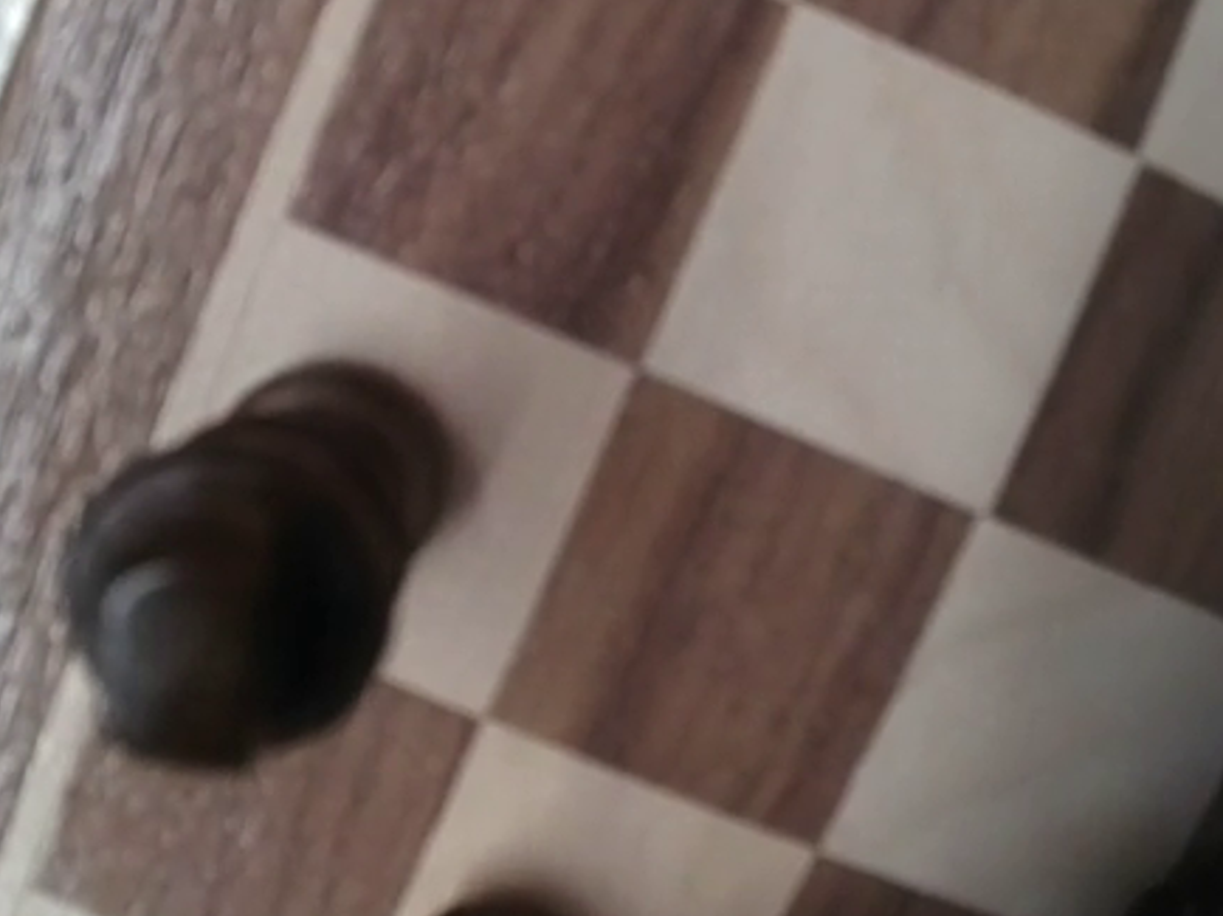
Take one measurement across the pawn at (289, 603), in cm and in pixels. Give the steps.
True size ≈ 1.5 cm
Endpoints: (191, 442), (352, 706)
Size in the image = sqrt((352 - 191)^2 + (706 - 442)^2) = 309 px
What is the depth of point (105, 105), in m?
0.11
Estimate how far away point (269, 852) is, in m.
0.12
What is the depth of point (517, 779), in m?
0.11
